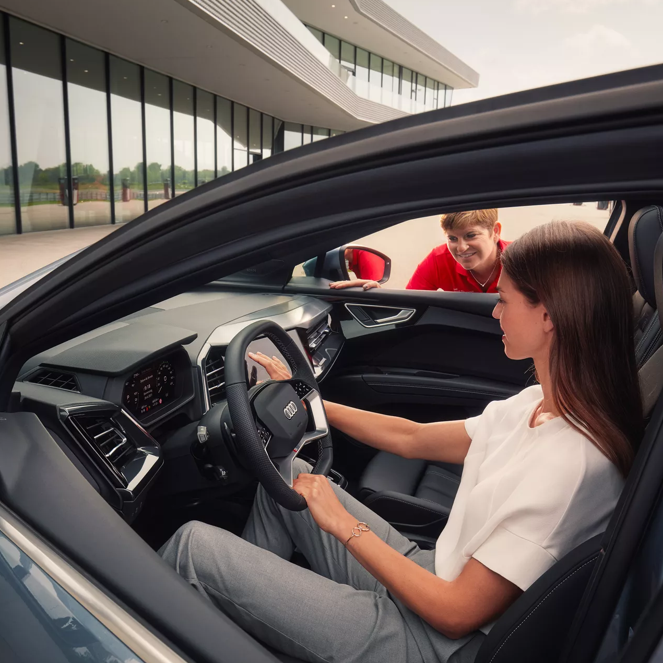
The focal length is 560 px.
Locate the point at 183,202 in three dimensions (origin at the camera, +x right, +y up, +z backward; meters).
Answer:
(-0.20, 0.17, -0.75)

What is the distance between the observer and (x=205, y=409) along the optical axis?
72.5 inches

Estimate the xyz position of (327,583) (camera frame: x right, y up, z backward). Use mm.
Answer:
(-9, -525, -1156)

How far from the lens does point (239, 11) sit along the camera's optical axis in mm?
9379

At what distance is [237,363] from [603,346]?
0.78 meters

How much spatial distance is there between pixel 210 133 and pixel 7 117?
672cm

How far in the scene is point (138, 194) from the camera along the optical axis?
1205 centimetres

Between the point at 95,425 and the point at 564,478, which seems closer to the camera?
the point at 564,478

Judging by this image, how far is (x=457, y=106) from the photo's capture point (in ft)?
2.03

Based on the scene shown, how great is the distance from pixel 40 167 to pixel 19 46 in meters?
1.83

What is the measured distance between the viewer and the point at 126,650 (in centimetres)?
69

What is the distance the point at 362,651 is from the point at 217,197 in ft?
2.86

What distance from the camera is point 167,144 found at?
12867 mm

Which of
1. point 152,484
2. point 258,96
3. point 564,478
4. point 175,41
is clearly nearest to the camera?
point 564,478

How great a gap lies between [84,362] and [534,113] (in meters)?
1.30

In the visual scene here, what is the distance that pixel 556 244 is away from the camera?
1009 mm

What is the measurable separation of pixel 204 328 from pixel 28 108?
895 cm

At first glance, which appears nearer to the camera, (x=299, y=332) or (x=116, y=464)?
(x=116, y=464)

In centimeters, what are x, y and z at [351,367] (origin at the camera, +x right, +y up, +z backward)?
(11, -21, -316)

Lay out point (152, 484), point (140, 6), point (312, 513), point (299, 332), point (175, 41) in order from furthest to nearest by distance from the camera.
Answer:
point (175, 41) > point (140, 6) > point (299, 332) > point (152, 484) > point (312, 513)

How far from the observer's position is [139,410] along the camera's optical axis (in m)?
1.65

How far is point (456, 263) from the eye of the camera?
131 inches

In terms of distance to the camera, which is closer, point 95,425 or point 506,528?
point 506,528
